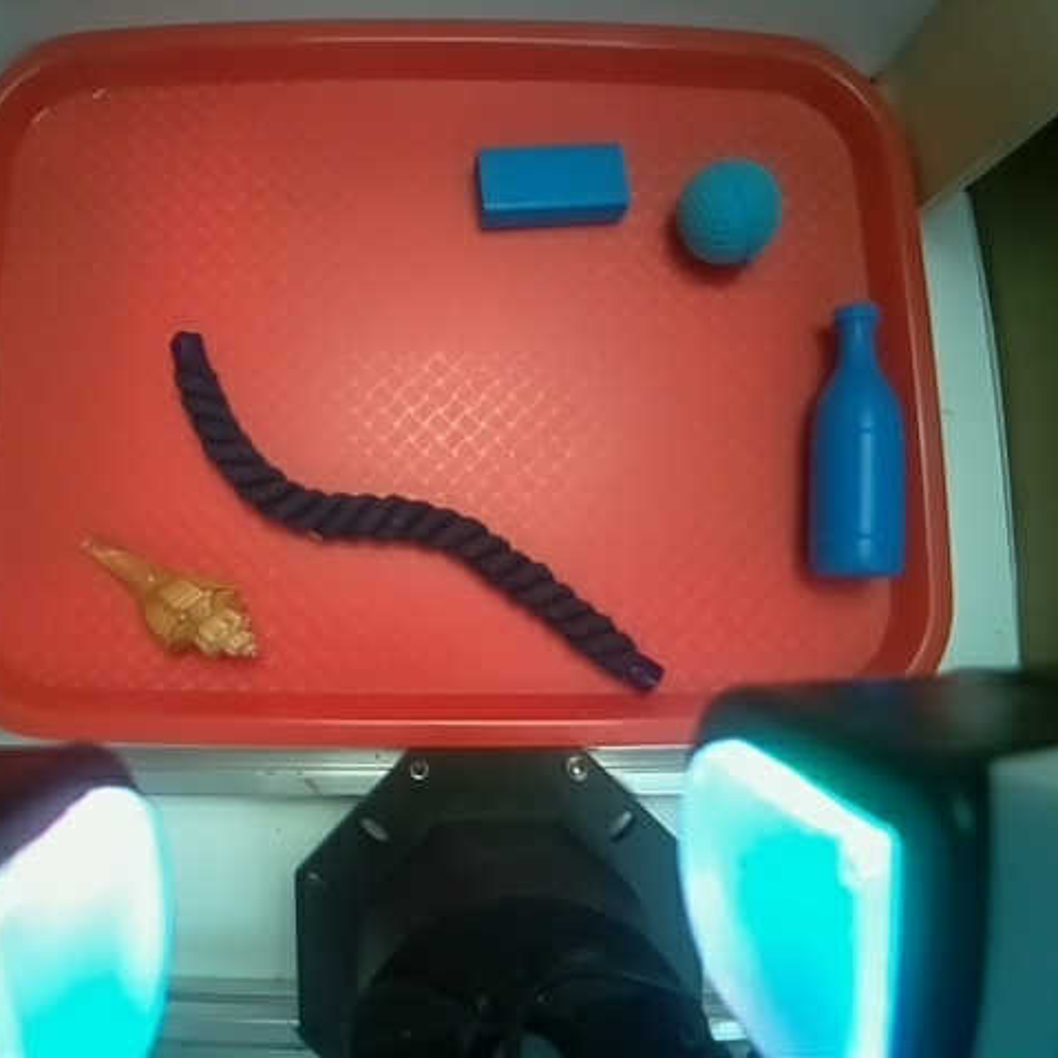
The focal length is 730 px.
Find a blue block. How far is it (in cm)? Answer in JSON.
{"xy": [553, 186], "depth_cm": 29.0}
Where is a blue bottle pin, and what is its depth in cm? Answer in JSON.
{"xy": [855, 451], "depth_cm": 27.5}
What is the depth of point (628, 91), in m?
0.311
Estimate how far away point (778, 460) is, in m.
0.297
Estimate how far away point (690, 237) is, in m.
0.285
